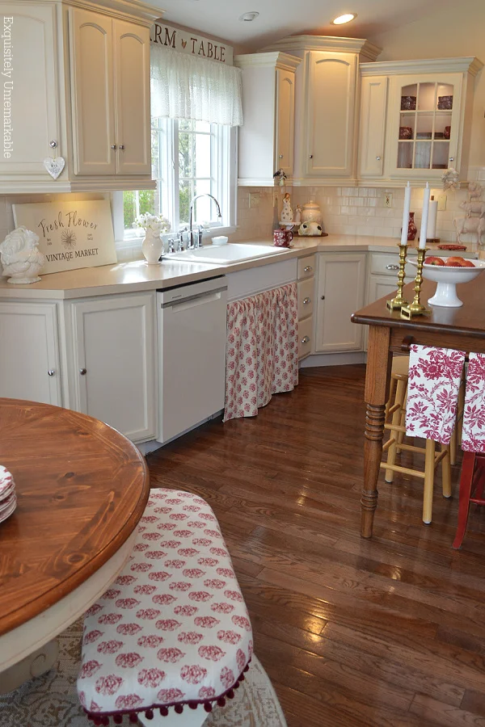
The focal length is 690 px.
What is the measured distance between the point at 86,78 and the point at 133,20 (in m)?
0.46

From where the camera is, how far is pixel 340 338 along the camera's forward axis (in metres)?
5.39

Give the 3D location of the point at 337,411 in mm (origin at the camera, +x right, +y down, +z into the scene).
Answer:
(604, 306, 4414)

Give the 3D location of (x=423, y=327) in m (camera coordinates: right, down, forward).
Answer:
(0.67, -0.13, 2.55)

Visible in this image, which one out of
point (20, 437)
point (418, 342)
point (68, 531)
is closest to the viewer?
point (68, 531)

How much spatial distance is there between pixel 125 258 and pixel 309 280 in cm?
156

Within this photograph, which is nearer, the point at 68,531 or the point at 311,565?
the point at 68,531

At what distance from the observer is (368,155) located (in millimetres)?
5414

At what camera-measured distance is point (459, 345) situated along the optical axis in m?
2.55

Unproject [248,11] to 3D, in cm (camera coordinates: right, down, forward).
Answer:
(4, -227, 447)

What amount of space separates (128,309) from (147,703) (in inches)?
87.3

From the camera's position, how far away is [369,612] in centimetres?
239

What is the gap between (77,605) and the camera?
45.3 inches

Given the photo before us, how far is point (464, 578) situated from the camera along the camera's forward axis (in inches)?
103

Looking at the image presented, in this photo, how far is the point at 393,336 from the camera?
2648mm

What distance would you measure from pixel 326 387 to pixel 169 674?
371 cm

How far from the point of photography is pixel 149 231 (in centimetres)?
387

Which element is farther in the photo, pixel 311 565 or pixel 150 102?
pixel 150 102

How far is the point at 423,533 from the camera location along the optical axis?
2932mm

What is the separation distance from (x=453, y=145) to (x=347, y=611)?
3.91 meters

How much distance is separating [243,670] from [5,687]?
2.73 feet

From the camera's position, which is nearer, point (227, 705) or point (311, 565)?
point (227, 705)

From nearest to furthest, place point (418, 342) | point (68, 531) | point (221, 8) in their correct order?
point (68, 531)
point (418, 342)
point (221, 8)
